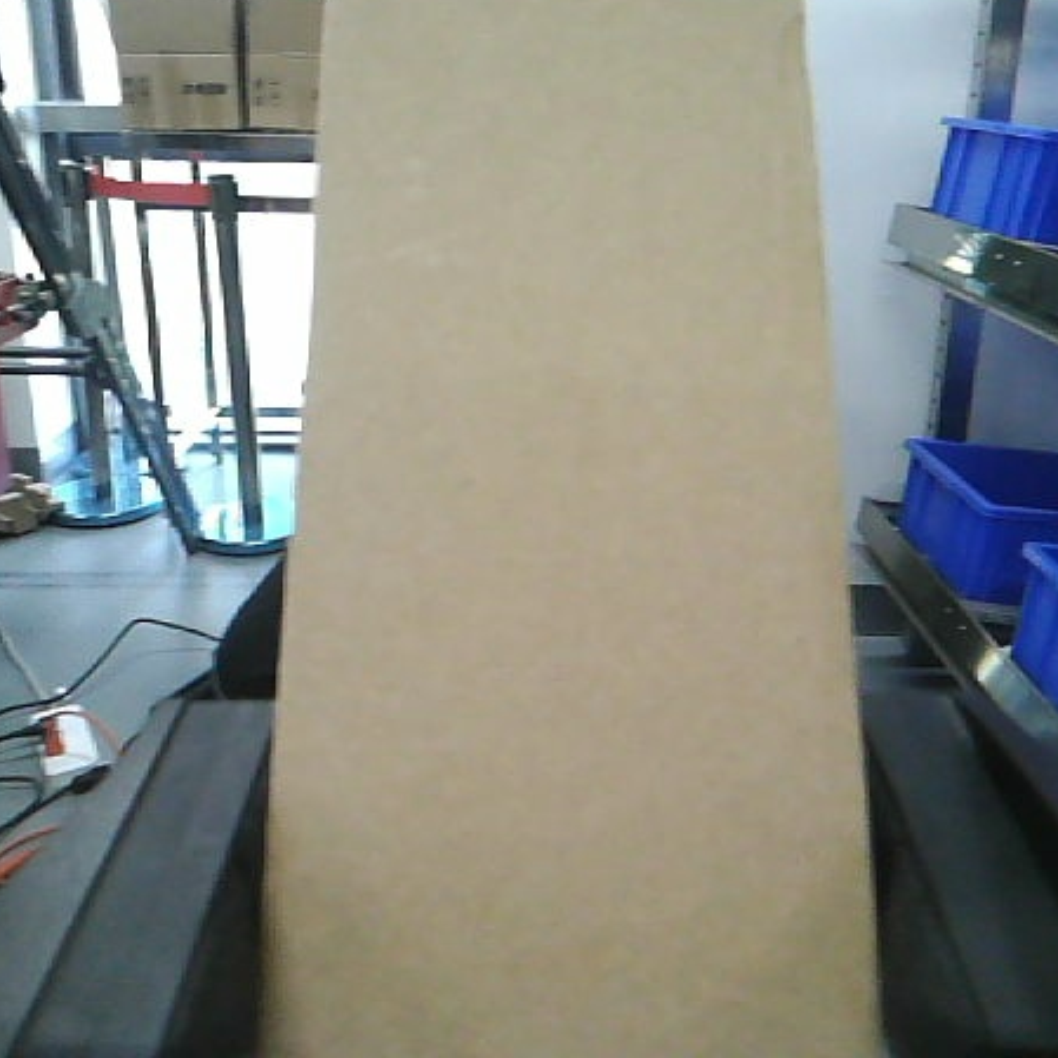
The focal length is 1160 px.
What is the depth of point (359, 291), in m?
0.093
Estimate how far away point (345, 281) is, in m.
0.093
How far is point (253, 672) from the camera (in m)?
1.259
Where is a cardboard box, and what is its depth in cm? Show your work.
Position in the image: (566, 399)
Opposite edges: (300, 492), (840, 492)
Span in pixels = 840 - 300 = 540 px
Physical span ~ 4.1 cm
Depth = focal length * physical span / span in pixels = 1160 * 4.1 / 540 = 8.8 cm
